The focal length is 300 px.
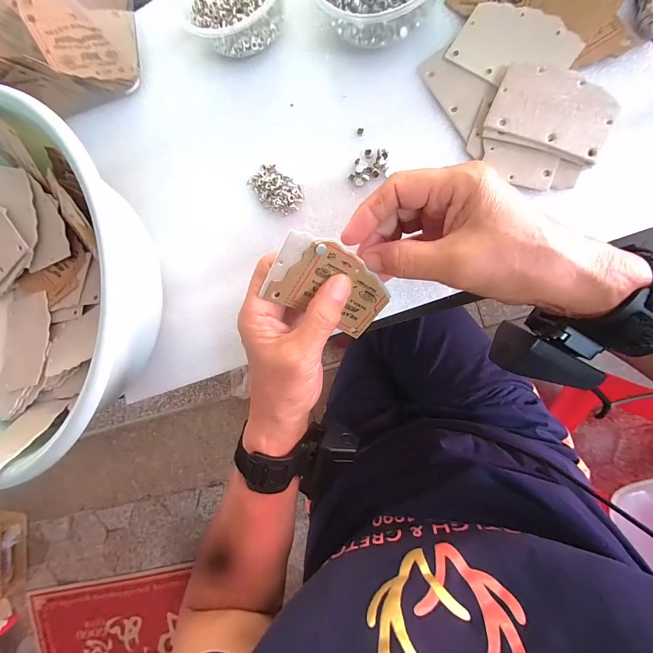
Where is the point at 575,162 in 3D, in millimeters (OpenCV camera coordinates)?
(187, -123, 228)

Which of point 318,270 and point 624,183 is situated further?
point 624,183

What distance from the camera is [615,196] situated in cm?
22.8

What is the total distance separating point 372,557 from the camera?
8.34 inches

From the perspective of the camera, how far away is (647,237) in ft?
0.768

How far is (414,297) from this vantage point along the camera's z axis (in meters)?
0.254

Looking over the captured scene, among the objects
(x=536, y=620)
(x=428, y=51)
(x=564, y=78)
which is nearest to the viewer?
(x=536, y=620)

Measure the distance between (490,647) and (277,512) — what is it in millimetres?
162

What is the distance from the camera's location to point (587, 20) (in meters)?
0.226

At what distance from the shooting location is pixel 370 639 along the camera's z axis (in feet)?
0.526

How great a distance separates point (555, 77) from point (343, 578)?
0.387 metres

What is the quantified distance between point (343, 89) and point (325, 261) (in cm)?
18.1

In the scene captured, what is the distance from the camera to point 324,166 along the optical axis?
0.270m

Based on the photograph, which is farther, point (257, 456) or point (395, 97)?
point (395, 97)

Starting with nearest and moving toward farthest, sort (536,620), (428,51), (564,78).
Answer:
(536,620), (564,78), (428,51)

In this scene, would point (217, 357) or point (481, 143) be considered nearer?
point (481, 143)

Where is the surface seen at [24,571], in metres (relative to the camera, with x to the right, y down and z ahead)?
(-1.300, 1.055, 1.311)

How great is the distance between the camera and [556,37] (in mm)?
228

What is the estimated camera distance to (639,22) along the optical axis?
0.724 ft

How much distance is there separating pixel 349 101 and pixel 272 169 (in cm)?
8.9

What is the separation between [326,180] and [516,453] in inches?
13.47

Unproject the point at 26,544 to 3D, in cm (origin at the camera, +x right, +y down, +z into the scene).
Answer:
(-130.3, 94.6, 131.9)

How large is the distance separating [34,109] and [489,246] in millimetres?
304
